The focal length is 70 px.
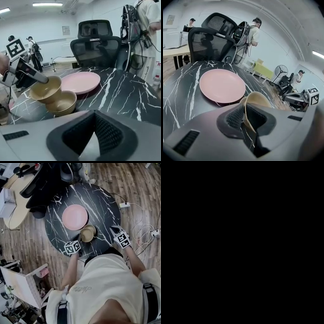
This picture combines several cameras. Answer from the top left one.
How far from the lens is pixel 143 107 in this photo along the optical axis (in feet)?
0.698

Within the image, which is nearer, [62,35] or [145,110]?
[145,110]

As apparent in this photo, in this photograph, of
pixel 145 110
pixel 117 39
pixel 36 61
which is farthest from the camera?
pixel 36 61

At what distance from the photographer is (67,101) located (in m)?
0.317

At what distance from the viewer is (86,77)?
0.506 m

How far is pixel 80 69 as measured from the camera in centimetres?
72.9

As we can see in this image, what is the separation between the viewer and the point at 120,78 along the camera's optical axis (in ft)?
1.433

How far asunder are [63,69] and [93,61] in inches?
107.14

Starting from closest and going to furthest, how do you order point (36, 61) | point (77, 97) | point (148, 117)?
1. point (148, 117)
2. point (77, 97)
3. point (36, 61)

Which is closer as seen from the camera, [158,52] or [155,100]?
[155,100]

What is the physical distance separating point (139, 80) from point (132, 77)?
58mm

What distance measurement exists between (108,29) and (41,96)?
26.68 inches

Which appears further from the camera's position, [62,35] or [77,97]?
[62,35]

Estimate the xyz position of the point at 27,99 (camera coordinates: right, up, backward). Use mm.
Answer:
(-302, -108, -398)

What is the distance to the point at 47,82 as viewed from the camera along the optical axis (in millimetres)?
280

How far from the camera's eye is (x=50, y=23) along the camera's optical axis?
3.560m

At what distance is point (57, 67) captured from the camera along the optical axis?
3.918m

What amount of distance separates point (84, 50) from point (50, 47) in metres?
4.204

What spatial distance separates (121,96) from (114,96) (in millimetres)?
36

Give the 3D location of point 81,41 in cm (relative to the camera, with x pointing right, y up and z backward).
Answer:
(-0.2, 35.5, -63.7)

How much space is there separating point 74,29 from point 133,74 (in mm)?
4960

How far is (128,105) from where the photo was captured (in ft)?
0.800

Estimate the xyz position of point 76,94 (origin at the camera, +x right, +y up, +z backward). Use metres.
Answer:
(-0.020, -0.062, -0.344)
